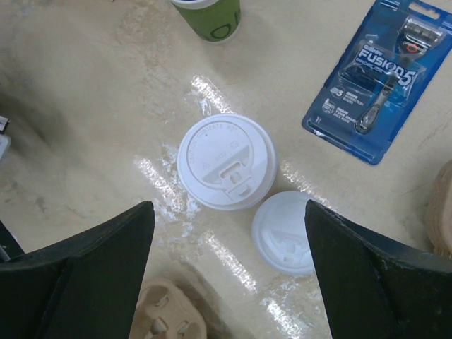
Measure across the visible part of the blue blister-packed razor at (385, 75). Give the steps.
Actual size ≈ 10.4 cm
Edge pixels: (344, 50), (420, 97)
Size in the image = √((420 - 344)² + (97 - 50)²) = 89 px
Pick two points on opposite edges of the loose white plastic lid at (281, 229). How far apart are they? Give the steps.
Actual size ≈ 9.0 cm
Edge pixels: (280, 192), (284, 272)
Size in the image = √((284 - 280)² + (272 - 192)²) = 80 px
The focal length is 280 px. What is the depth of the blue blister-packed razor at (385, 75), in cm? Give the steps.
Distance = focal length × actual size / size in the image = 280 × 10.4 / 89 = 32.7 cm
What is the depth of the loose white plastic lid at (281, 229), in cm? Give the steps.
Distance = focal length × actual size / size in the image = 280 × 9.0 / 80 = 31.5 cm
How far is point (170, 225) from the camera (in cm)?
37.2
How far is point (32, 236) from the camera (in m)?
0.413
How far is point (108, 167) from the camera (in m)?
0.395
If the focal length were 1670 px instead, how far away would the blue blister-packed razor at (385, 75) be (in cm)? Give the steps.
Distance = focal length × actual size / size in the image = 1670 × 10.4 / 89 = 195.1 cm
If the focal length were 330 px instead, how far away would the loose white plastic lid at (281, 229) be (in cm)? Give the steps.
Distance = focal length × actual size / size in the image = 330 × 9.0 / 80 = 37.1 cm
